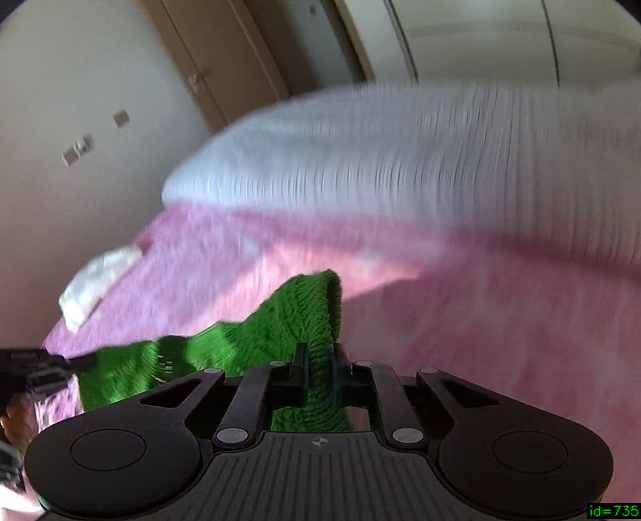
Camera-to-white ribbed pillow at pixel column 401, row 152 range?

0.390 meters

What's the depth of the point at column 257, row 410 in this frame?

0.069 meters

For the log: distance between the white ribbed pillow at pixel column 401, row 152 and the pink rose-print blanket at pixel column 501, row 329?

0.274 meters

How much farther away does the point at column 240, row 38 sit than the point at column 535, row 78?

0.685 meters

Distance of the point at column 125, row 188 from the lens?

1.536 meters

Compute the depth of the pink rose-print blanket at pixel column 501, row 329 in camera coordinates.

0.270 meters

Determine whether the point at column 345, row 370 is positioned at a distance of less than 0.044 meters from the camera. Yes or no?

No

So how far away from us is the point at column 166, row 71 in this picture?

1.398 meters

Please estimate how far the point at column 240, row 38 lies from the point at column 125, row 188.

1.377 meters

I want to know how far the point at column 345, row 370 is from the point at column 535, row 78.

1.704 meters

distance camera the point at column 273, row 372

0.095 meters

